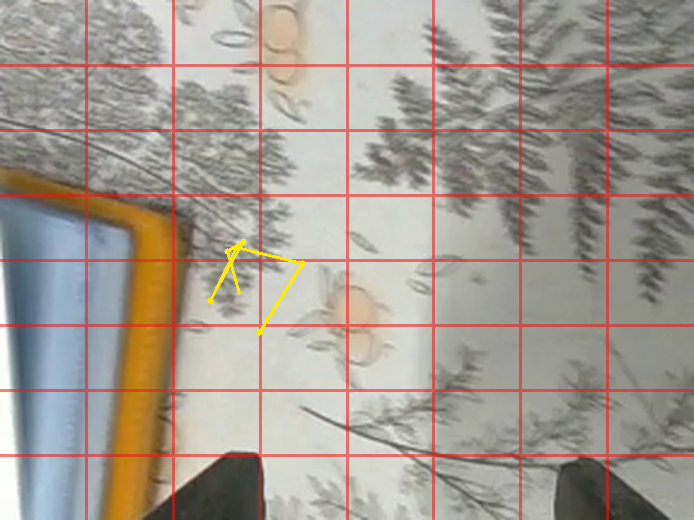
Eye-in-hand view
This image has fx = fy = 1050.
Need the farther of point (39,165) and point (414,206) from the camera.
point (39,165)

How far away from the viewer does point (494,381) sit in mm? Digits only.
201

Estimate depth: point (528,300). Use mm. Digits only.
197

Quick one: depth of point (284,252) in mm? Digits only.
225

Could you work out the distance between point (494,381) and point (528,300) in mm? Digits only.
17

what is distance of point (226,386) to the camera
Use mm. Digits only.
235

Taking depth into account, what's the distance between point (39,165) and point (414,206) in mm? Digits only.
103

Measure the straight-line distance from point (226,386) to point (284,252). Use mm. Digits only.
34

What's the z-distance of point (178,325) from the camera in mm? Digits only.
240

